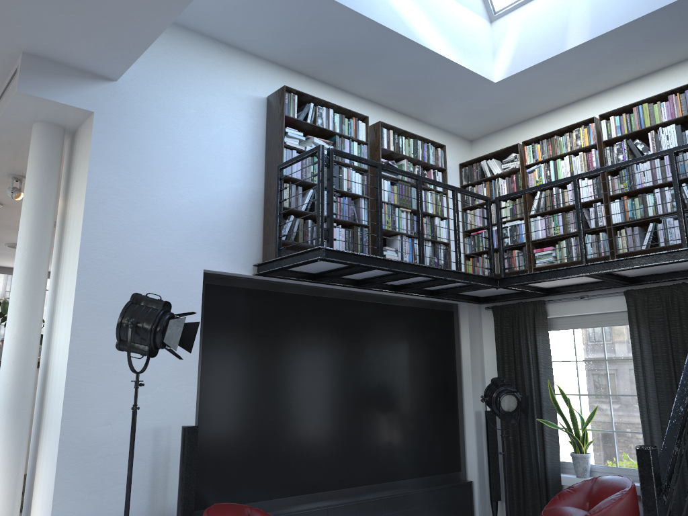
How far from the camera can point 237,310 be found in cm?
513

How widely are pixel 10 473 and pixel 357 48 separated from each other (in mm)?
4381

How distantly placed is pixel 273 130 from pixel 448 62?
183 centimetres

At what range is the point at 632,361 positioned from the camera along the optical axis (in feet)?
19.1

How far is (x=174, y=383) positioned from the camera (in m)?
4.53

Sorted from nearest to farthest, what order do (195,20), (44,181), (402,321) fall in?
1. (44,181)
2. (195,20)
3. (402,321)

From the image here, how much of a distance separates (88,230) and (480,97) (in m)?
4.23

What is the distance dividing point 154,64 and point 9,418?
291 cm

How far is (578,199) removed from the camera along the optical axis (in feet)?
17.6

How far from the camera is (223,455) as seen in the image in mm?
4799

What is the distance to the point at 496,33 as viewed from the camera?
6243mm

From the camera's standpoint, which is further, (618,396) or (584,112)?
(584,112)

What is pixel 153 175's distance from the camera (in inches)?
187

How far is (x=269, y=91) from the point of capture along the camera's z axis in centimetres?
566

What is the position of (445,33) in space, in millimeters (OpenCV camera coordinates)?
(974, -1936, 5737)

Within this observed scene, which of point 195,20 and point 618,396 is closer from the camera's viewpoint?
point 195,20

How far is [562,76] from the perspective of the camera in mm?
6026

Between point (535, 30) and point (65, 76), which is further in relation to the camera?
point (535, 30)

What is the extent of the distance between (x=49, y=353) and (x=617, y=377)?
516 cm

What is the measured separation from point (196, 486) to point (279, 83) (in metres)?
3.63

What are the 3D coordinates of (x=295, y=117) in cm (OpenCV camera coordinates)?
(-45, -107, 549)

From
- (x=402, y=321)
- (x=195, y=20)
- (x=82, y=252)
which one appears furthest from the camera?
(x=402, y=321)

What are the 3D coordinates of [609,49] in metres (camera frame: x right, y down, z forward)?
(2.47, -1.72, 5.54)
